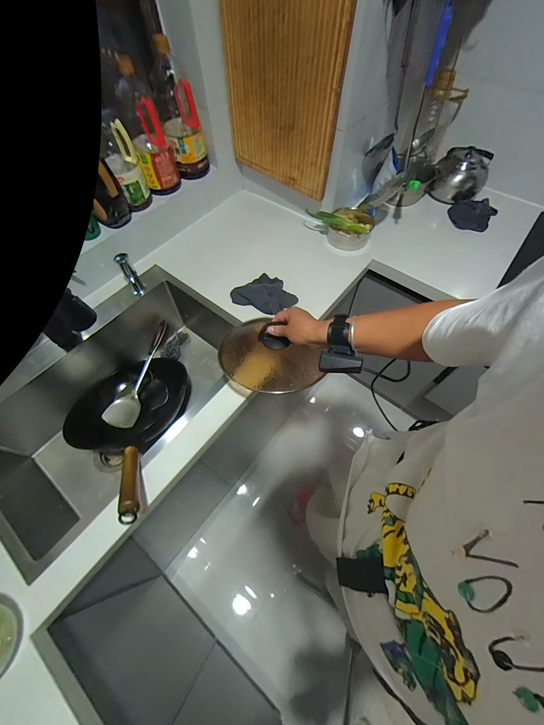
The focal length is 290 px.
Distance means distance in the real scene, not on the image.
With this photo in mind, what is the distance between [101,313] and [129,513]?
595 millimetres

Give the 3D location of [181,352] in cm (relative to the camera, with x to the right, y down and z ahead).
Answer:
(-30.2, -3.3, 96.1)

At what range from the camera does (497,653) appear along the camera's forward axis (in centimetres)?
15.2

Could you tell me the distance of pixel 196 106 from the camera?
753 millimetres

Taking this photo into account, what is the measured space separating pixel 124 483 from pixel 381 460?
1.484 feet

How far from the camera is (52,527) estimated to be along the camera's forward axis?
63.5 cm

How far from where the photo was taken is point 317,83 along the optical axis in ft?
2.06

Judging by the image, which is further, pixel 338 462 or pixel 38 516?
pixel 338 462

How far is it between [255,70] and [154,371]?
0.83 meters

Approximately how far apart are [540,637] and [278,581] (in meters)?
1.31

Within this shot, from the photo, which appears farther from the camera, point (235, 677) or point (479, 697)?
point (235, 677)

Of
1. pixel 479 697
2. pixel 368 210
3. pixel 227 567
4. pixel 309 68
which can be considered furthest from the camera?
pixel 227 567

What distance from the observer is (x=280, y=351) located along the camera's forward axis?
59.9cm

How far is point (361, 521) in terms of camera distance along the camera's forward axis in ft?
1.24

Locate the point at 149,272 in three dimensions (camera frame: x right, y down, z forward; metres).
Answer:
(-0.379, -0.278, 0.890)

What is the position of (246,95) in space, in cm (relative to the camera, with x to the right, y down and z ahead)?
(-6.6, -69.8, 75.3)

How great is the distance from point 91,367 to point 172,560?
2.831 feet

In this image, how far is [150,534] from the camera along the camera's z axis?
1.15 m

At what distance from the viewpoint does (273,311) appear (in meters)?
0.77

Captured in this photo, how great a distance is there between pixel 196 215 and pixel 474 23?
94.2 cm

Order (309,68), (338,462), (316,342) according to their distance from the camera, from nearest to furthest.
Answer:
(316,342) < (309,68) < (338,462)

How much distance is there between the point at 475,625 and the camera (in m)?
0.16

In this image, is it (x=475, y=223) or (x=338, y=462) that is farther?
(x=338, y=462)
